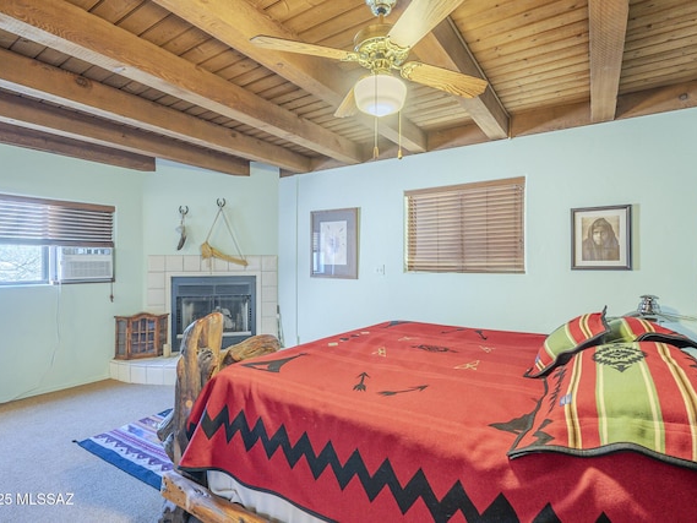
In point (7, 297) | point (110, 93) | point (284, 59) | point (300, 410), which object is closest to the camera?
point (300, 410)

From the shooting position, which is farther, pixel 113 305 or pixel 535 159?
pixel 113 305

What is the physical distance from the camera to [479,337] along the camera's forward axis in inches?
95.3

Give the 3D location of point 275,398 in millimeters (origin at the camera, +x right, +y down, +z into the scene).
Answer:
(-276, 518, 1444)

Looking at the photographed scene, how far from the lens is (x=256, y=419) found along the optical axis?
1.45 metres

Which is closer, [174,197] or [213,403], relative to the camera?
[213,403]

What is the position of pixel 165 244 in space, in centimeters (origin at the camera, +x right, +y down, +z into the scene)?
(-209, -20, 442)

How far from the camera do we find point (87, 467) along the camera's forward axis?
236 cm

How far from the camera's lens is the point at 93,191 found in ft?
13.2

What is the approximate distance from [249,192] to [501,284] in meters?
3.08

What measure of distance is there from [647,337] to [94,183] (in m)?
4.73

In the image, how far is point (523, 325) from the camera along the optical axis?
124 inches

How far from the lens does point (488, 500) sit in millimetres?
943

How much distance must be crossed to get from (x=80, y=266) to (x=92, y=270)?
0.11 m

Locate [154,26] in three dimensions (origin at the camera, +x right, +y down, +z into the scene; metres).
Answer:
(-1.01, -1.23, 2.01)

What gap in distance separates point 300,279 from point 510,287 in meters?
2.37

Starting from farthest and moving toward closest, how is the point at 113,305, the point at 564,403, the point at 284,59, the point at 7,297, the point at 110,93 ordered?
1. the point at 113,305
2. the point at 7,297
3. the point at 110,93
4. the point at 284,59
5. the point at 564,403

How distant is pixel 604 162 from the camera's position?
2.82 m

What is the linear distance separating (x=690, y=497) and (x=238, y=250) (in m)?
4.42

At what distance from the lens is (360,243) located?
407cm

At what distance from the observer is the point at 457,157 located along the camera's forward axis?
349cm

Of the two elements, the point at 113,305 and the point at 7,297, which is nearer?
the point at 7,297

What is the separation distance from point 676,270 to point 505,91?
1741mm
